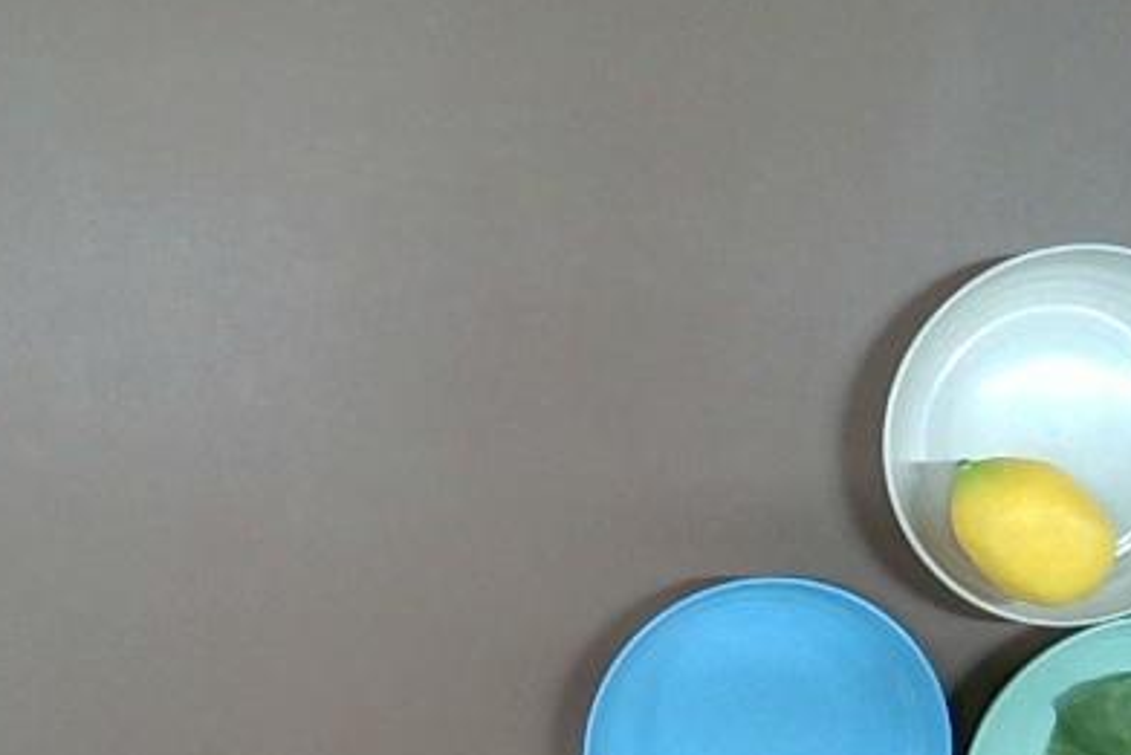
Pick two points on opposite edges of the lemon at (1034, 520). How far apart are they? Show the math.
Physical size ≈ 7.1 cm
Edges: (1034, 461), (1034, 603)
Apparent size = 603 - 461 = 142 px
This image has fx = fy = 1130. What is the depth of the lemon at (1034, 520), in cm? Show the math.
Distance from the camera = focal length * physical size / apparent size = 1130 * 7.1 / 142 = 56.5 cm
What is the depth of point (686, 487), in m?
0.61
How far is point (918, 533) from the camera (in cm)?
59.6
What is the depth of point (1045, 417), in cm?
59.9
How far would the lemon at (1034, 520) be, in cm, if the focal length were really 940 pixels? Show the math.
Distance from the camera = focal length * physical size / apparent size = 940 * 7.1 / 142 = 47.0 cm
